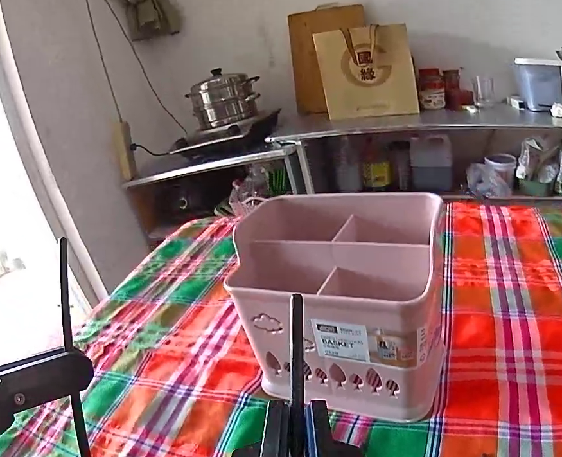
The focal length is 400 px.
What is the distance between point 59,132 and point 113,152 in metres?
0.26

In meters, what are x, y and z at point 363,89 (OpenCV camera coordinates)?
(0.270, -0.478, 1.262)

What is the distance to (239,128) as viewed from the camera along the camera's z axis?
1334 mm

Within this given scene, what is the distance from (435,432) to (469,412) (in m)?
0.03

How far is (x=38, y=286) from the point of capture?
247.0 centimetres

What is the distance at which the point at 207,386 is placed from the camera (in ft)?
1.10

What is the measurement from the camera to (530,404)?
0.23 metres

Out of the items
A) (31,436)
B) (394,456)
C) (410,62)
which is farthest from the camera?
(410,62)

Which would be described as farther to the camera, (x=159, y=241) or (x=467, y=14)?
(x=159, y=241)

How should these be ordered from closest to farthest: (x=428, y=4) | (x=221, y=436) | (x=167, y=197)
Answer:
(x=221, y=436)
(x=428, y=4)
(x=167, y=197)

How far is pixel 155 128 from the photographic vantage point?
65.76 inches

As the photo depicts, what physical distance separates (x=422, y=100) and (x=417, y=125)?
291 mm

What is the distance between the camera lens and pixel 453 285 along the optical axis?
39.2cm

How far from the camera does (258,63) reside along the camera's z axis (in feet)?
5.30

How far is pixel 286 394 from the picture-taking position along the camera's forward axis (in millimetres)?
304

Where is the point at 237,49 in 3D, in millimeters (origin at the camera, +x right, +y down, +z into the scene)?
(-190, -796, 1614)

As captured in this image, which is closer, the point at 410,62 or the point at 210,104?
the point at 410,62

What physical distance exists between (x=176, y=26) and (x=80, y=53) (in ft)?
1.65

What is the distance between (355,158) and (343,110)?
0.811ft

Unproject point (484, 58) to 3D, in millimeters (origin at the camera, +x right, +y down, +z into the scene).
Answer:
(753, -693, 1278)

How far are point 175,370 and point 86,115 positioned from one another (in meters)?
1.30

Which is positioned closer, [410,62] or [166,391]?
[166,391]

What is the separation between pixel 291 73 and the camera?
1.59 metres
